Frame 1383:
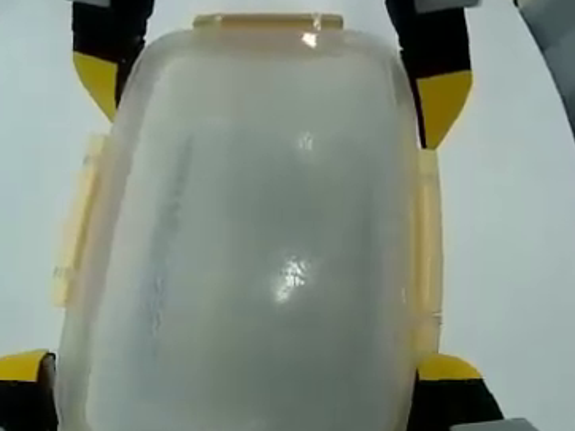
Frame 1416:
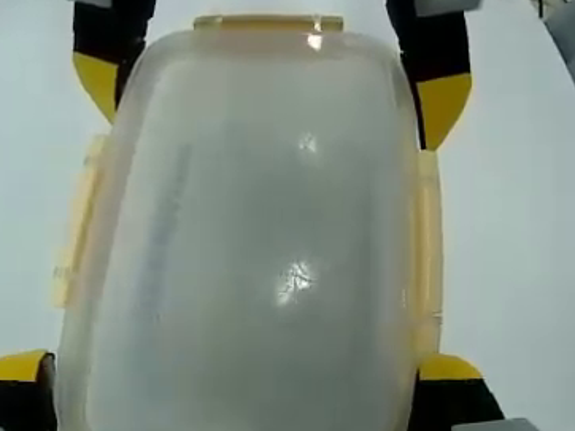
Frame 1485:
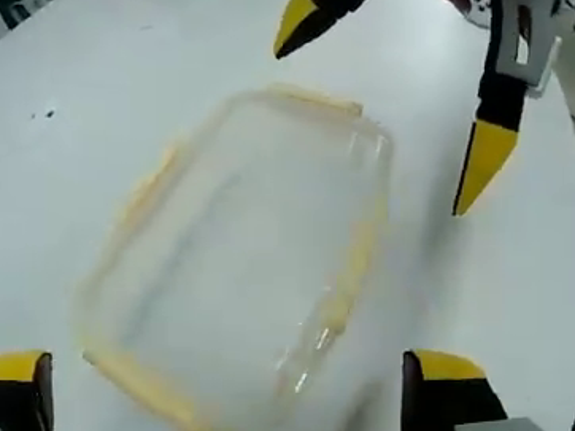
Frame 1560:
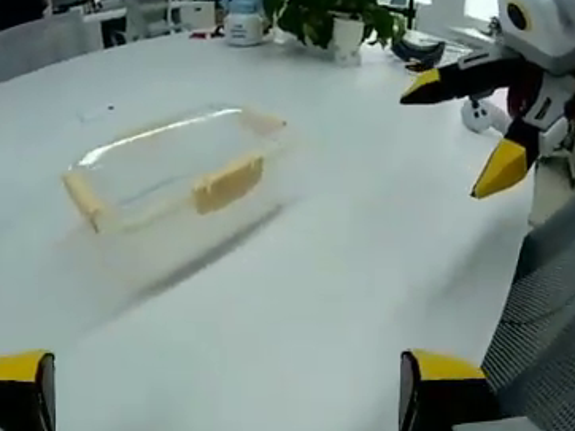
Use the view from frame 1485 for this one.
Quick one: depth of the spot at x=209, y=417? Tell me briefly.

I'd estimate 161 millimeters.

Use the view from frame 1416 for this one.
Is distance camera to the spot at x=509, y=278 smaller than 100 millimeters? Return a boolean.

False

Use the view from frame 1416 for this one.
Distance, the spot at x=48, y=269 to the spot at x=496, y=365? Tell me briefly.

Roughly 260 millimeters.

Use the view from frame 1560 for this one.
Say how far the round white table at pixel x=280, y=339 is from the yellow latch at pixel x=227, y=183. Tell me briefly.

Around 109 millimeters, point to point.

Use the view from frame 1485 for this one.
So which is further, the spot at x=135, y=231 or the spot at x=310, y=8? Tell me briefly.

The spot at x=135, y=231 lies farther out.

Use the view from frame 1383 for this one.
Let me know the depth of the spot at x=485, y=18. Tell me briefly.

Somewhere near 219 millimeters.

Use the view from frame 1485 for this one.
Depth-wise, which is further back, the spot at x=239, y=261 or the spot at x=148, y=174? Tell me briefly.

The spot at x=148, y=174, I'd say.

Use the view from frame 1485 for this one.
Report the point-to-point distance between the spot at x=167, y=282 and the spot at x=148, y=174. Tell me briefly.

About 100 millimeters.

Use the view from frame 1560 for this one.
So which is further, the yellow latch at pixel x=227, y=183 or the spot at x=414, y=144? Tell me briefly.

I think the spot at x=414, y=144.

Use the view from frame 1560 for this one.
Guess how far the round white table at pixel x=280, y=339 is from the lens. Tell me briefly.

That's 208 millimeters.

